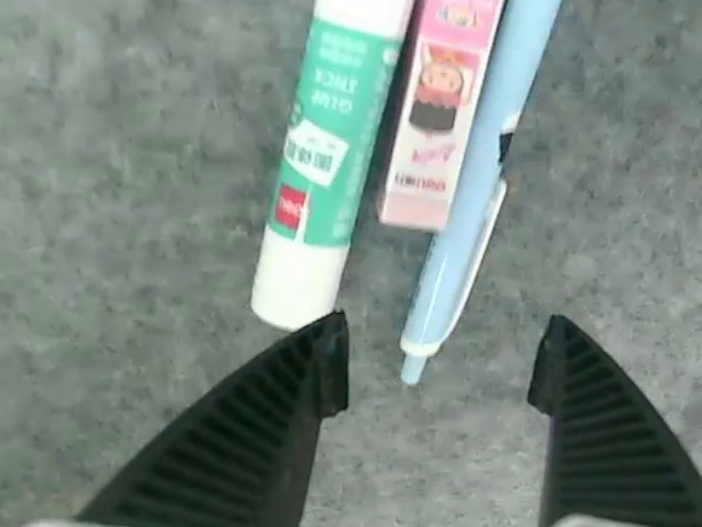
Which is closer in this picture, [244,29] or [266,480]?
[266,480]

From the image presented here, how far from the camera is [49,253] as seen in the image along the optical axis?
170 mm

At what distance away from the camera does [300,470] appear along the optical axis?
0.110 metres

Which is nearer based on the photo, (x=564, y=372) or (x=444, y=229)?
(x=564, y=372)

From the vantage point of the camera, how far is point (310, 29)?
140 millimetres

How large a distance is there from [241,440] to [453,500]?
11.9cm

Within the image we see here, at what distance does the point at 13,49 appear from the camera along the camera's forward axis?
0.153 metres

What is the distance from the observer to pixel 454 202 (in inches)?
6.05

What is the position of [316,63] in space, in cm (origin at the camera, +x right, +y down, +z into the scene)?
(-0.8, -4.3, 13.9)

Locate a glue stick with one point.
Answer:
[326,140]

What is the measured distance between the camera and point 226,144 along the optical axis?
0.526 feet

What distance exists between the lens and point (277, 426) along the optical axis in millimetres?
104

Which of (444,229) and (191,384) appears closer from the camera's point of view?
(444,229)

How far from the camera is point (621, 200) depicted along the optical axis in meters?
0.165

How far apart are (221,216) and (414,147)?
0.177ft

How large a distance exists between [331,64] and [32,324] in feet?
0.346

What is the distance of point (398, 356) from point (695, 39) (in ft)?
0.368

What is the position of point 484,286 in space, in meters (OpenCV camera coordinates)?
(0.036, 0.006, 0.174)
